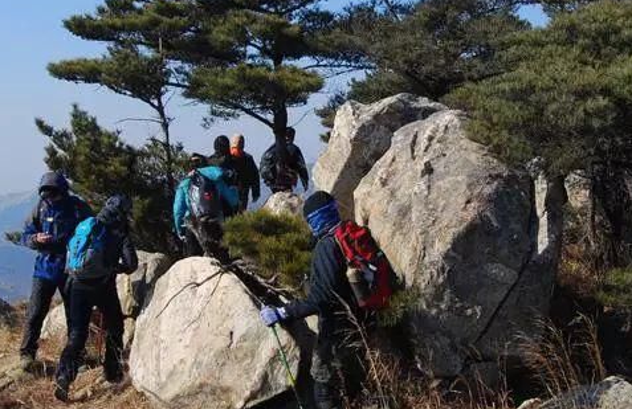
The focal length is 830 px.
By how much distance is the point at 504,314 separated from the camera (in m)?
8.20

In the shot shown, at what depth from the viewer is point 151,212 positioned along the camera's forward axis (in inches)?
682

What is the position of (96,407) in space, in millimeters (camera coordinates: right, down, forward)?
(-2423, 2227, 9160)

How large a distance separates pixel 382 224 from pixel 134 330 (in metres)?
3.90

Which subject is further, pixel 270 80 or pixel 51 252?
pixel 270 80

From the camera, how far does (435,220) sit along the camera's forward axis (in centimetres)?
827

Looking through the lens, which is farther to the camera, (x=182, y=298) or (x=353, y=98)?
(x=353, y=98)

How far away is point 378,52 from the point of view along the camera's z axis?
61.7 feet

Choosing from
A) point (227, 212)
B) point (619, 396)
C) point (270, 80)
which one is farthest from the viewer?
point (270, 80)

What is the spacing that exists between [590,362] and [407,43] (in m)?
10.5

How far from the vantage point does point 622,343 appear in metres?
9.51

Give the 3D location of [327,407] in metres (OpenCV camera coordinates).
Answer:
(0.09, 1.61, 6.66)

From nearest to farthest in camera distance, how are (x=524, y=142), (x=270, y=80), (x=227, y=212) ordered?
(x=524, y=142) < (x=227, y=212) < (x=270, y=80)

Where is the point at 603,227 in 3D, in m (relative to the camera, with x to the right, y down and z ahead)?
(3.71, 0.29, 10.77)

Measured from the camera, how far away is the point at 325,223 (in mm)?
7014

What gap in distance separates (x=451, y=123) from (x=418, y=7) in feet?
38.6

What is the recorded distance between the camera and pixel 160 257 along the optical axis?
38.9 feet

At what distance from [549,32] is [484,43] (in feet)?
25.9

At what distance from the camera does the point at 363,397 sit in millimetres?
8149

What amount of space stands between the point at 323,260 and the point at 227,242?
8.81 ft

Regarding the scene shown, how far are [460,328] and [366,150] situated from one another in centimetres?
318

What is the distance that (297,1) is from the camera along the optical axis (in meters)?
22.4
